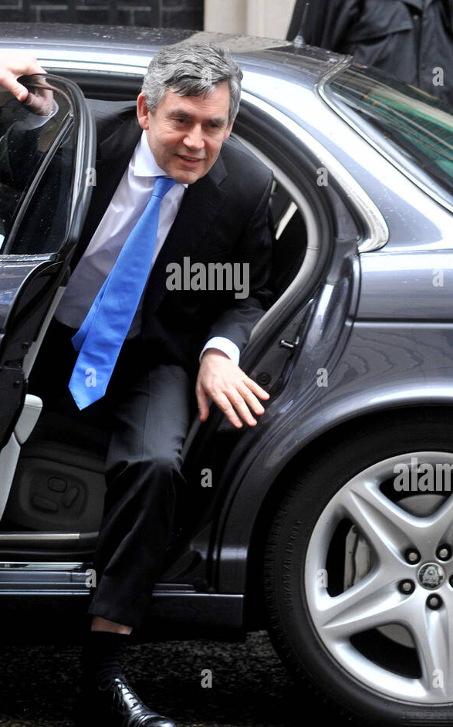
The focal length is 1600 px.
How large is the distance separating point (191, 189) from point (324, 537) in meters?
0.84

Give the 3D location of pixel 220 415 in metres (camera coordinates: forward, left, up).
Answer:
(3.55, 0.01, -0.12)

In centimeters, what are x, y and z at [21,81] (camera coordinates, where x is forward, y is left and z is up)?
(343, 44, 61)

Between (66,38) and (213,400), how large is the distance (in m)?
0.96

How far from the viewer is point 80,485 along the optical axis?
12.0 ft

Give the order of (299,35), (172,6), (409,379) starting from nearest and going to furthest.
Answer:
(409,379), (299,35), (172,6)

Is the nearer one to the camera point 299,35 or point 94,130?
point 94,130

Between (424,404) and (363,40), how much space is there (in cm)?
239

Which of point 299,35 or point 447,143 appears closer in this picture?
point 447,143

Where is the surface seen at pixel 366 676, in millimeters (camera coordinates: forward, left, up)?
(3535, -308, -686)

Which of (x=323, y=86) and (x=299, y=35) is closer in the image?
(x=323, y=86)

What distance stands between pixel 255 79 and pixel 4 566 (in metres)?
1.24

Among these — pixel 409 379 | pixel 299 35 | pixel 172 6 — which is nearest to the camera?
pixel 409 379

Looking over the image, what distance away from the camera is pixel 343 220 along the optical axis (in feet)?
11.6

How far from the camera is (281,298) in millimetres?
3600

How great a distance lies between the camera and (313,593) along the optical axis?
3.50m

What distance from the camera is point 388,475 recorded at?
3.46 metres

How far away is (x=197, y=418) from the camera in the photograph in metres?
3.65

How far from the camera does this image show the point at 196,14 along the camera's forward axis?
7.85m

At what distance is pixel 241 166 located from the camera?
3637 millimetres

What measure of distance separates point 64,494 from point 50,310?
1.65 feet

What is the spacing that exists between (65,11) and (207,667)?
4.46 meters

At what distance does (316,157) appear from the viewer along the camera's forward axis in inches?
140
